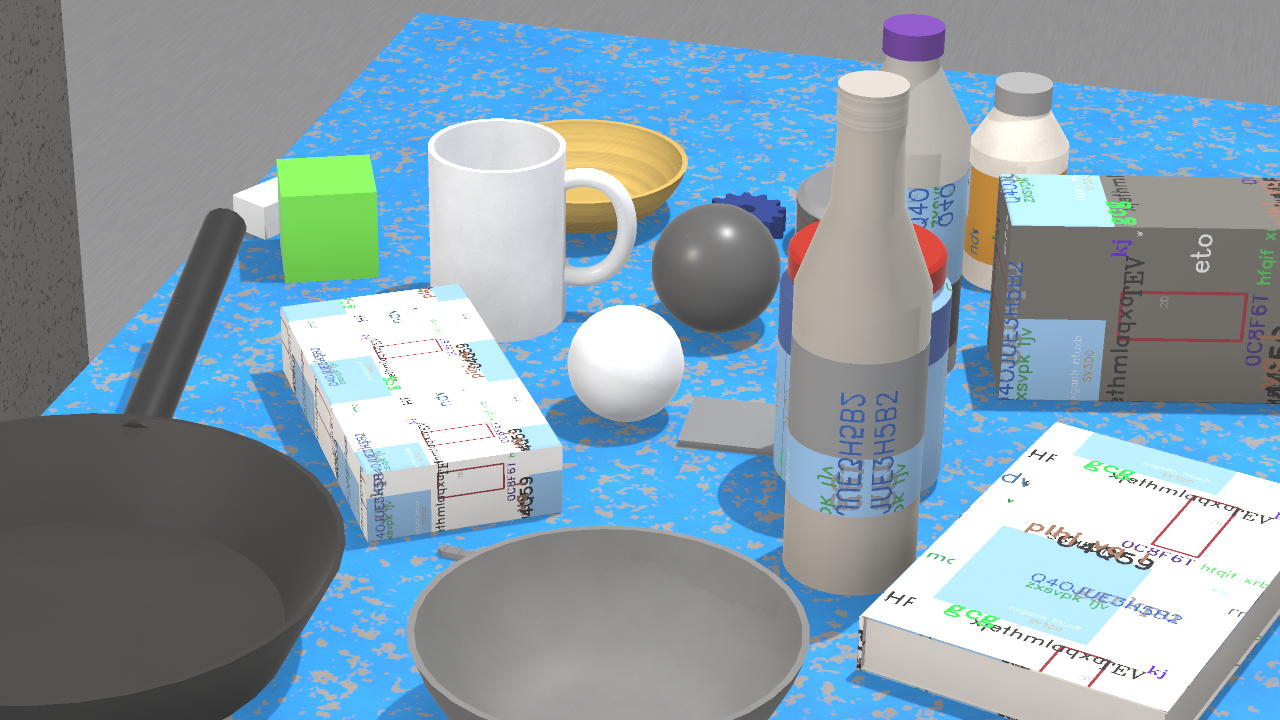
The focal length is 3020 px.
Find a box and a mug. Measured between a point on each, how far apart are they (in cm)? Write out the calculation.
Box: pixel (420, 412), depth ≈ 140.6 cm
Mug: pixel (513, 223), depth ≈ 152.2 cm
Gap across the image ≈ 10.1 cm
Depth gap = 152.2 - 140.6 = 11.6 cm
Distance = sqrt(gap across the image^2 + depth gap^2) = sqrt(10.1^2 + 11.6^2) = 15.4 cm
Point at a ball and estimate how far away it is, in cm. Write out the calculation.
Pixel: (625, 363)
Edges: (626, 305), (626, 421)
Size in the image = 421 - 305 = 116 px
Actual size ≈ 5.6 cm
Distance from the camera = focal length * actual size / size in the image = 3020 * 5.6 / 116 = 145.8 cm
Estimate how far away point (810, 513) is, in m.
1.326
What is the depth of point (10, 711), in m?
1.174
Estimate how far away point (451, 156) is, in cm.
156.5
